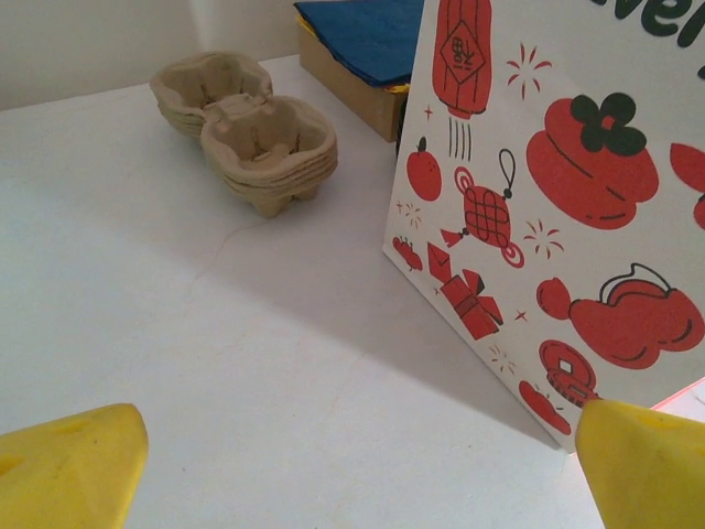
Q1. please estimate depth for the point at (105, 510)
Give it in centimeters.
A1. 8.1

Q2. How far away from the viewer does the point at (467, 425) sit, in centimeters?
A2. 29.3

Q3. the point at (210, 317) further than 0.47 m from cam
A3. No

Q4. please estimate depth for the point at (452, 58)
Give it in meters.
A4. 0.220

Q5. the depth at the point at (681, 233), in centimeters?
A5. 15.9

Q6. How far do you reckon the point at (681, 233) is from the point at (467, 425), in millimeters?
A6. 187

